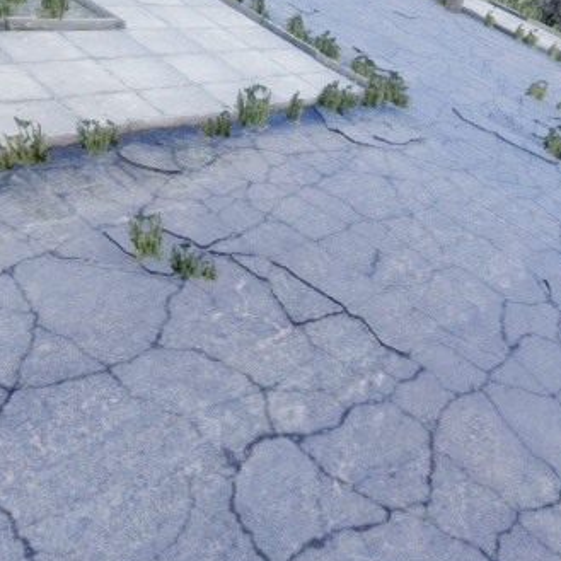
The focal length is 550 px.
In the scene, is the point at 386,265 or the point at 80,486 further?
the point at 386,265

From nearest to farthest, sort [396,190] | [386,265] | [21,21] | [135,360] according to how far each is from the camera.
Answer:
[135,360]
[386,265]
[396,190]
[21,21]

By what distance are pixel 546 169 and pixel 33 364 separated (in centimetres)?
821

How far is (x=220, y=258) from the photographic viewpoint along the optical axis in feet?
18.1

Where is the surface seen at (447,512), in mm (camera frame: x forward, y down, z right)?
(3734, 1684, 1219)

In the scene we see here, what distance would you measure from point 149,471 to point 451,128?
25.8 feet

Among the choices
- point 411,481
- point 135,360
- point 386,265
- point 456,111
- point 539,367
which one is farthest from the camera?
point 456,111

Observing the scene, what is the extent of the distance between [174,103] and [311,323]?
171 inches

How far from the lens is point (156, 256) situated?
5.27m

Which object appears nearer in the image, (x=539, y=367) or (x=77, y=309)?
(x=77, y=309)

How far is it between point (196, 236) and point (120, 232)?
2.28 feet

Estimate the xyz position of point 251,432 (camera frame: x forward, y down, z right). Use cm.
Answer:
(404, 112, -18)

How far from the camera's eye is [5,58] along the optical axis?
7.91 metres

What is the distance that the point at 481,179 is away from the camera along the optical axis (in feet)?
26.3

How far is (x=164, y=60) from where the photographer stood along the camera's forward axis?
895 cm

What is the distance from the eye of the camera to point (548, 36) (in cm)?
1728

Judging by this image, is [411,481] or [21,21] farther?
[21,21]

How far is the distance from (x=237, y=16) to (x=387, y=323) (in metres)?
8.66

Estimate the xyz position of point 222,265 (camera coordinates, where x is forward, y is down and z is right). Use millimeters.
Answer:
(5448, -136, -513)

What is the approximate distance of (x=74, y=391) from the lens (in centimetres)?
411

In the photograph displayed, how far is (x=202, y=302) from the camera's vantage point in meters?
5.01

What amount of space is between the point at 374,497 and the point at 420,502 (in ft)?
1.14

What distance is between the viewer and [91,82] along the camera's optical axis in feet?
25.8
